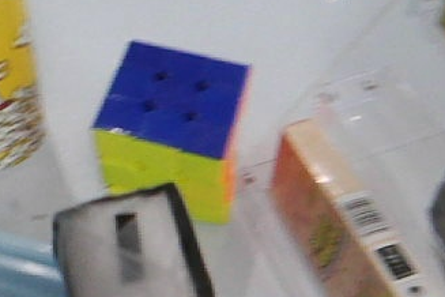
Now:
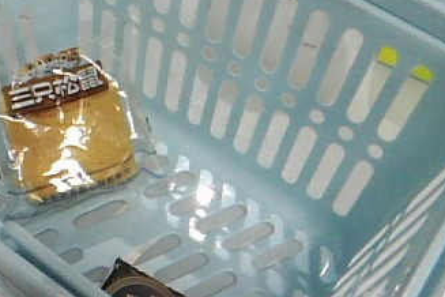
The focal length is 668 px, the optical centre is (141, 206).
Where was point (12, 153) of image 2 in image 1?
out of view
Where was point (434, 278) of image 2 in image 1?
out of view
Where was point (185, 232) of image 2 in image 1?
out of view
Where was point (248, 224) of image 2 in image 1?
out of view
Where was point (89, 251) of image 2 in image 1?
out of view
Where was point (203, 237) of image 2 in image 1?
out of view
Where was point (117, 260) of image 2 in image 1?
out of view
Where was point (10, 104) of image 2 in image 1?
out of view
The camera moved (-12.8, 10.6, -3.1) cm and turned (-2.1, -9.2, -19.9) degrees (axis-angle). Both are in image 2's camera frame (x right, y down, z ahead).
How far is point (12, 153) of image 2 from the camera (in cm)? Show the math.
Match in image 1: out of view, so can't triangulate
Estimated depth: about 39.9 cm
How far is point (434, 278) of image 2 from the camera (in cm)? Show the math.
Match in image 1: out of view, so can't triangulate
Estimated depth: about 23.5 cm
